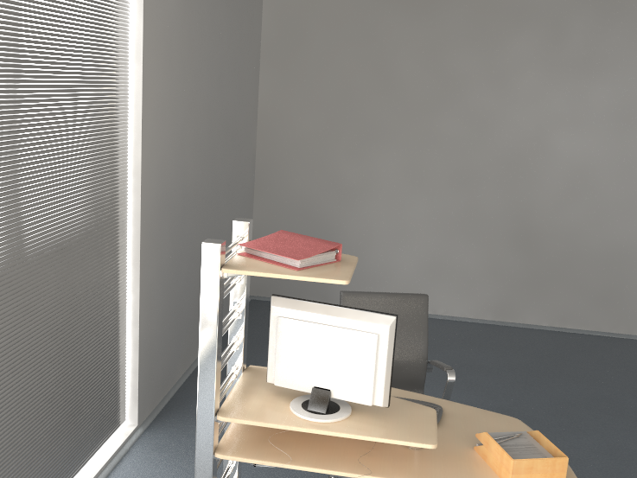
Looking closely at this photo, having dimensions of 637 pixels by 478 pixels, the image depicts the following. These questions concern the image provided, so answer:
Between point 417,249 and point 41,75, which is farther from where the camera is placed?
point 417,249

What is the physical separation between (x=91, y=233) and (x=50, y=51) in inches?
38.4

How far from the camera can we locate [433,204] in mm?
7219

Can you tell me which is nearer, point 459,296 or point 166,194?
point 166,194

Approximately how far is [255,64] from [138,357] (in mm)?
3403

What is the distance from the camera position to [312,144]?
7262 mm

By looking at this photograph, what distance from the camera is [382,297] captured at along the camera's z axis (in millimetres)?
4203

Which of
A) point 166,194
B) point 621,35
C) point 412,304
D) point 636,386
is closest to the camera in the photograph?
point 412,304

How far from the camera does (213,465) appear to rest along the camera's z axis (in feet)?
9.76

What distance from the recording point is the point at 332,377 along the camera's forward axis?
9.86 feet

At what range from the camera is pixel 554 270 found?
7.19 metres

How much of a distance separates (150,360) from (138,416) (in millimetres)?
349

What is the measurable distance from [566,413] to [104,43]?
389 centimetres

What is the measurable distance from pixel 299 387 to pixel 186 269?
2478 millimetres

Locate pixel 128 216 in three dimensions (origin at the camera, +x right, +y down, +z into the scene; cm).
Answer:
(-109, -13, 436)

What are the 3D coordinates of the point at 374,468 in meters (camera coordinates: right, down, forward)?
(0.21, 0.88, 2.93)

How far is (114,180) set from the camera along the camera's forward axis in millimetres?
4104

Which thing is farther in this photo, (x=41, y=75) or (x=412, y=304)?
(x=412, y=304)

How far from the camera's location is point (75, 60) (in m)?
3.52

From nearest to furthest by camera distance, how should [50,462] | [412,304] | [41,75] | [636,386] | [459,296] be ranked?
[41,75]
[50,462]
[412,304]
[636,386]
[459,296]

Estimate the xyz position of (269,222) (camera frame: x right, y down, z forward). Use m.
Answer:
(-0.48, -0.16, 7.46)

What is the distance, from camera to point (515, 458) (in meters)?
2.94

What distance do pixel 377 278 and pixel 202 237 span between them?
2.27 metres
